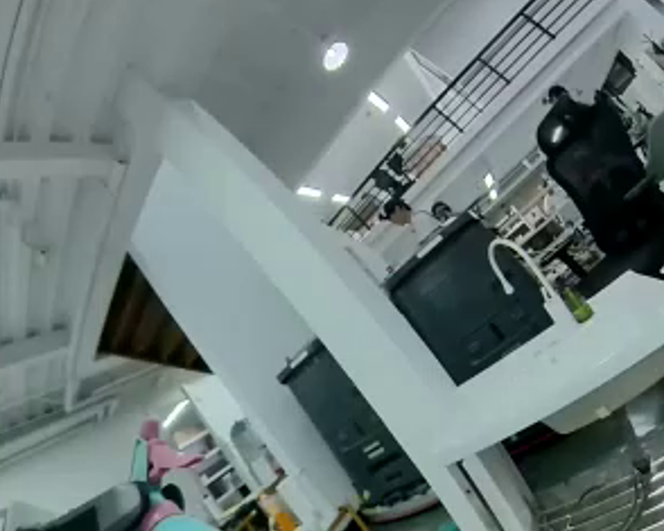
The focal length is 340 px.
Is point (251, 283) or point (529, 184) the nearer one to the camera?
point (251, 283)

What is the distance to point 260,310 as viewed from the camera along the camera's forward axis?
187.0 cm

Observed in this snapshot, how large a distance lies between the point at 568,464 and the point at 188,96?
2.278 meters

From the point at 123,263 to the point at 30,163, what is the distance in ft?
3.434

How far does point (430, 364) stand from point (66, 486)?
12.222 ft

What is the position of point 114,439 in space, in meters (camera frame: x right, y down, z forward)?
(-2.482, 1.874, 3.029)

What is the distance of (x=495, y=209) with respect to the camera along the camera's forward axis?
6274 mm

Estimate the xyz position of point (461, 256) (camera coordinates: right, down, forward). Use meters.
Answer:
(0.546, -0.053, 1.499)

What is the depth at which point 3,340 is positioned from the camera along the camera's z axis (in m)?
1.821

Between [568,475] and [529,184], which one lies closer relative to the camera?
[568,475]

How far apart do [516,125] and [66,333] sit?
6.917 m

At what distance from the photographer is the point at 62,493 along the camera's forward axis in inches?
87.85

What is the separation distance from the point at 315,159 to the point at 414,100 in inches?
84.41

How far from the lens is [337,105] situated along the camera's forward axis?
6338 millimetres

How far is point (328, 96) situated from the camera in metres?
6.064

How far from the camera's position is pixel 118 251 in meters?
1.991

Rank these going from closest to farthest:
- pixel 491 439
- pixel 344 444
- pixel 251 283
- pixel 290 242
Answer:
pixel 491 439, pixel 290 242, pixel 344 444, pixel 251 283

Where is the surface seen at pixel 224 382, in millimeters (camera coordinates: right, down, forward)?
(-579, 625, 1729)

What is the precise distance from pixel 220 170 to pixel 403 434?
1185mm

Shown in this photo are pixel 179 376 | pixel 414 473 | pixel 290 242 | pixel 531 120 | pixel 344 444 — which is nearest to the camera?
pixel 290 242

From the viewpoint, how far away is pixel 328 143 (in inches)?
266.50

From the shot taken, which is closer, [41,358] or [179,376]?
[41,358]

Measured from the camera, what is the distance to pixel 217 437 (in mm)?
3499
